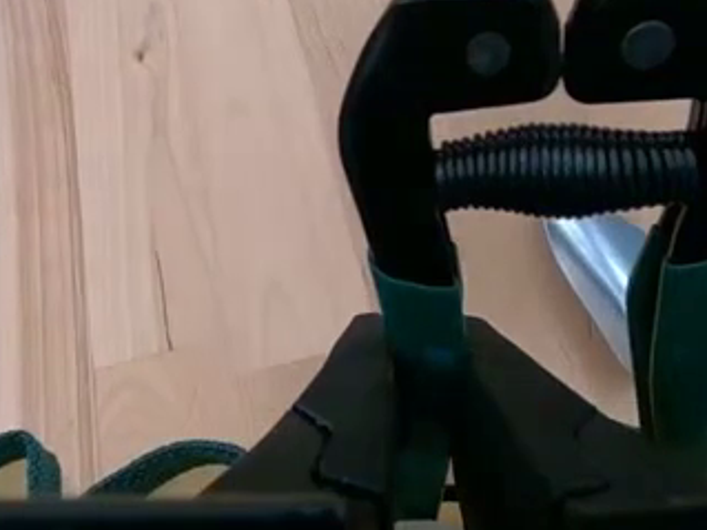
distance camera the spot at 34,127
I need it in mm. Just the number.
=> 283
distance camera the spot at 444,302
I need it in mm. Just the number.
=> 88
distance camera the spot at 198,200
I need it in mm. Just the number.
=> 262
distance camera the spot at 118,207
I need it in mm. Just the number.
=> 264
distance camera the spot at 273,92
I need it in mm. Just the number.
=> 279
